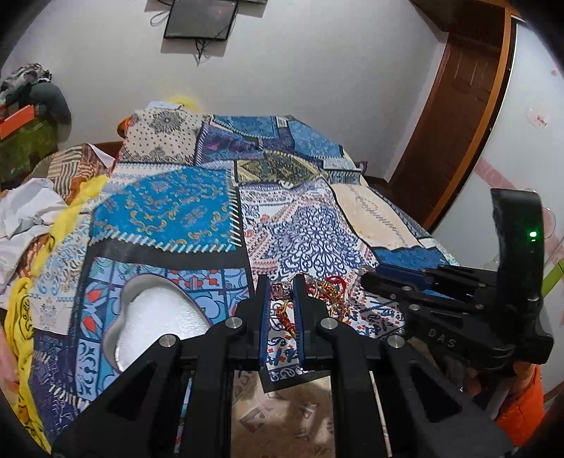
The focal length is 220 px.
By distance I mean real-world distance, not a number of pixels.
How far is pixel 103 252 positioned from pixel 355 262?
0.301 metres

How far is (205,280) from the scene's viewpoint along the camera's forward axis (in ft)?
0.723

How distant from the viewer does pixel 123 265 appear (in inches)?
7.59

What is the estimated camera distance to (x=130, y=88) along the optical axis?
0.904 metres

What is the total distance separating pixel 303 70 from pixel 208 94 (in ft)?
2.198

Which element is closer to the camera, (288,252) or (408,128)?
(288,252)

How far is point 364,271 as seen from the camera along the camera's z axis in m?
0.235

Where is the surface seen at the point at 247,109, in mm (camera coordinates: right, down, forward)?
(-243, -811, 1326)

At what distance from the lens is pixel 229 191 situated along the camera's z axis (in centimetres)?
34.6

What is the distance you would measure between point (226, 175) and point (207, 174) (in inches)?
1.64

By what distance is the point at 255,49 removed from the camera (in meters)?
1.026

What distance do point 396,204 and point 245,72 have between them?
6.169 feet

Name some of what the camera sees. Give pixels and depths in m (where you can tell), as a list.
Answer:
- heart-shaped tin [159, 317]: 0.151 m
- tangled bracelets [324, 292]

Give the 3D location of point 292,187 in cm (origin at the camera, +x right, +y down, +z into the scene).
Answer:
(1.9, -7.5, 40.2)

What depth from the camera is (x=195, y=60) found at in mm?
958

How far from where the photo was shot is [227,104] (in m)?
1.254

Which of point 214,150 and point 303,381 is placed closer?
point 303,381

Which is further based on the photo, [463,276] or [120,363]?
[463,276]
